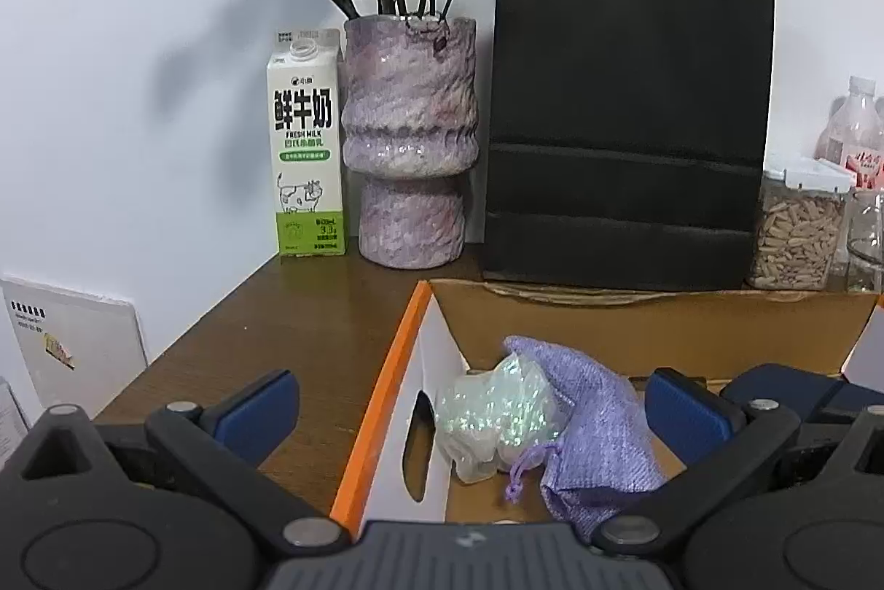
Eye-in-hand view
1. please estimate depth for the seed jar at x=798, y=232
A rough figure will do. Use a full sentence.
The camera is separated from the seed jar at x=798, y=232 by 47 cm.
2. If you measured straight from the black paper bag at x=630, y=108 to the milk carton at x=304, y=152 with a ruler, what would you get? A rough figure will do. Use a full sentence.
The real-world distance between the black paper bag at x=630, y=108 and the milk carton at x=304, y=152 is approximately 32 cm.
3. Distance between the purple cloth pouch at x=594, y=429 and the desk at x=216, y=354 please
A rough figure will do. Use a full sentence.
The distance from the purple cloth pouch at x=594, y=429 to the desk at x=216, y=354 is 29 cm.
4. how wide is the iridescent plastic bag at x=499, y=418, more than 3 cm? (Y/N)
Y
